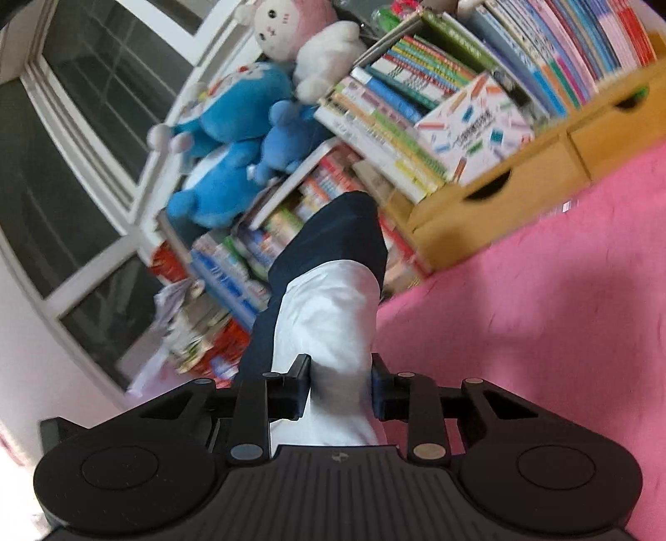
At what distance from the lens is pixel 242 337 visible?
1.887 ft

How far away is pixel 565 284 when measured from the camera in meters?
0.216

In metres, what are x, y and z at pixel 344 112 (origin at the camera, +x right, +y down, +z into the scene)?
(0.007, -0.244, 0.381)

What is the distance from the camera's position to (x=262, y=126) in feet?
1.327

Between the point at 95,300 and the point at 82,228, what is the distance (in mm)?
272

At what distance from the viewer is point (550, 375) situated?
6.87 inches

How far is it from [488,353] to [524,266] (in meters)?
0.105

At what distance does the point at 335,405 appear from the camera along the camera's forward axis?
0.124 m

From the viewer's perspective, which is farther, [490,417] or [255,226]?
[255,226]

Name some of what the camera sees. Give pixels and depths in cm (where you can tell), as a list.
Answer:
- window [83, 167]
- pink cover [541, 312]: 21.9 cm

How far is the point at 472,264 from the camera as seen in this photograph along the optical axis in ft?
1.152

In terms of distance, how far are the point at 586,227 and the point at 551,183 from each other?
0.076 m

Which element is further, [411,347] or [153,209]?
[153,209]

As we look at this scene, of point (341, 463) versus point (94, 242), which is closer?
point (341, 463)

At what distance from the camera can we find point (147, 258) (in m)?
0.846

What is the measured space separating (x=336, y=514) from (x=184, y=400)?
5.7 centimetres

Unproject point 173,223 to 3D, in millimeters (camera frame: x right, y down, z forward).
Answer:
(-307, -123, 512)

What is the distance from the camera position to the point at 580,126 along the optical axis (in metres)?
0.228
